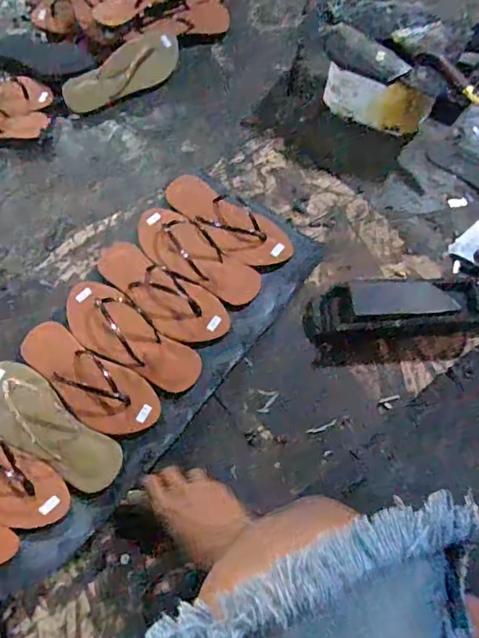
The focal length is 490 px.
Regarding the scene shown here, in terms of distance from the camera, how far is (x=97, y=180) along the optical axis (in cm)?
89.2

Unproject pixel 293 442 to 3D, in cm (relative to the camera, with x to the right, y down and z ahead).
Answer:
(7.5, 17.1, 68.3)

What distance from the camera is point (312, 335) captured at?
2.371 ft

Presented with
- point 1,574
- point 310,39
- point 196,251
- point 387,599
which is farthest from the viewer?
point 310,39

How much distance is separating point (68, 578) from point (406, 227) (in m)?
0.709

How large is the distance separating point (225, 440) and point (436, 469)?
11.26 inches

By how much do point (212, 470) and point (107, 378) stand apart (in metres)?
0.189

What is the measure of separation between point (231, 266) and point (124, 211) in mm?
228

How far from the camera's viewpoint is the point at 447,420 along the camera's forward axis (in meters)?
0.682

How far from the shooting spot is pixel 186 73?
0.957m

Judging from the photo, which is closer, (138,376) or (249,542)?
(249,542)

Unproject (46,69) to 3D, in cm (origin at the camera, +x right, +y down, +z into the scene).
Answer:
(-37.6, -48.7, 96.1)

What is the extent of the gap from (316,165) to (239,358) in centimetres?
38.8

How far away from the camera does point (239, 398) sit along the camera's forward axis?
0.703 m

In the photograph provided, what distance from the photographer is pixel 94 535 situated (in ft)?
2.053

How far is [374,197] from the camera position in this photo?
830 mm

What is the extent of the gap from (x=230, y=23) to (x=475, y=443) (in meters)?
0.876

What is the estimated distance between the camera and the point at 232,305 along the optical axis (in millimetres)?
747

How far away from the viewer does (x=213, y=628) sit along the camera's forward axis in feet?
0.566

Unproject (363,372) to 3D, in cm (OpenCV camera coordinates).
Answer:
(17.7, 7.7, 70.5)

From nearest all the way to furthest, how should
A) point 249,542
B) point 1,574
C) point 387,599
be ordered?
point 387,599
point 249,542
point 1,574

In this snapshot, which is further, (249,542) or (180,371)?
(180,371)

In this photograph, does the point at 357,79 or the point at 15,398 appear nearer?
the point at 15,398
